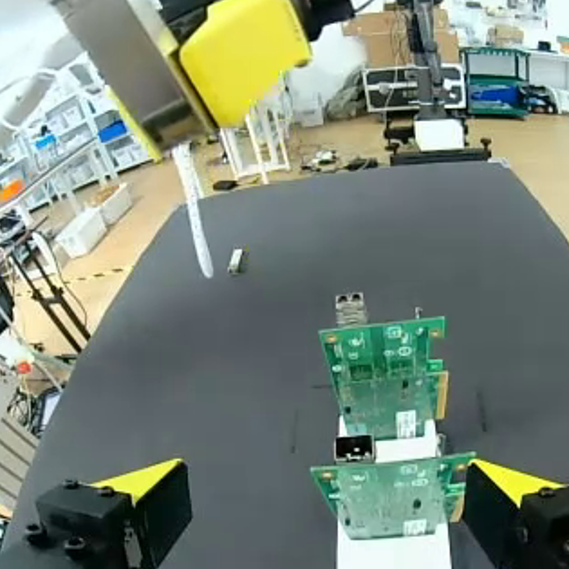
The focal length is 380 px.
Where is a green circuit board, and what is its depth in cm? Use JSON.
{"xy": [391, 385], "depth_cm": 22.8}
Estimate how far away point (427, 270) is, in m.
0.453
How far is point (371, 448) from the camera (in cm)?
14.1
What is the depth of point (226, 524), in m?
0.271
